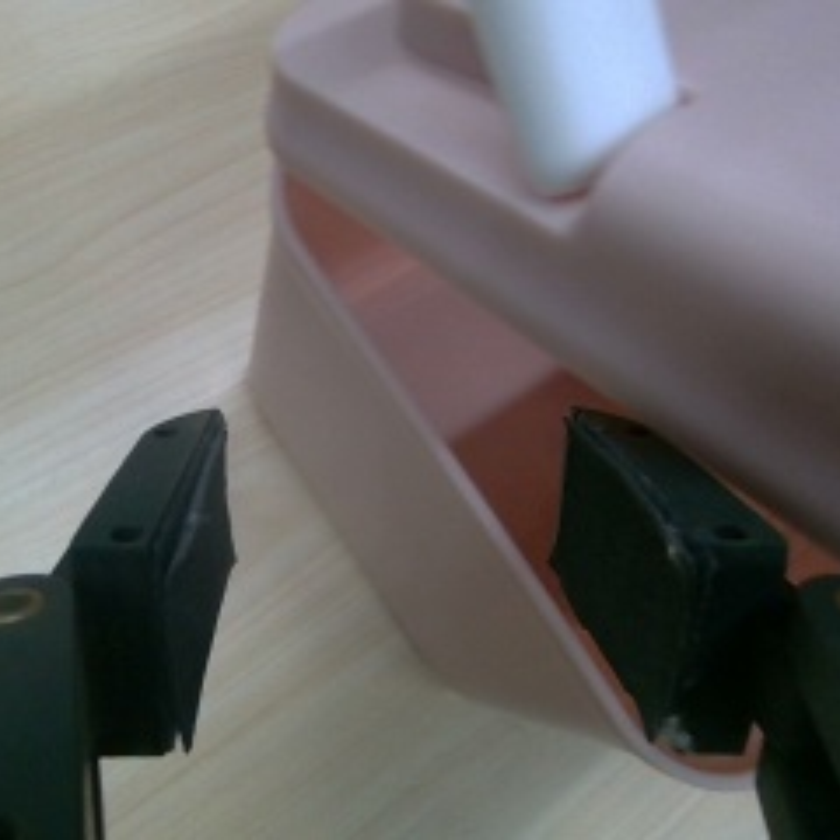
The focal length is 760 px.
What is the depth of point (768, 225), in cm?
9.0
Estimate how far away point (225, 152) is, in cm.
29.6
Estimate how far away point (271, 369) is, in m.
0.23
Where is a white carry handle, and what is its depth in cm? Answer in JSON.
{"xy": [575, 57], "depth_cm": 9.8}
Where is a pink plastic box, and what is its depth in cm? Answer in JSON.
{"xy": [789, 288], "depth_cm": 8.7}
